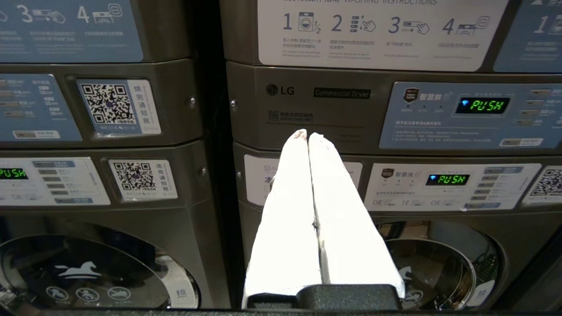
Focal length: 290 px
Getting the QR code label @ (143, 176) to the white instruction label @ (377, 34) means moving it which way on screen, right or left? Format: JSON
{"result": "right"}
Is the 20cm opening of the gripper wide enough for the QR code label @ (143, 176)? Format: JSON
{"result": true}
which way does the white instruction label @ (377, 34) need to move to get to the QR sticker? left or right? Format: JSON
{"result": "left"}
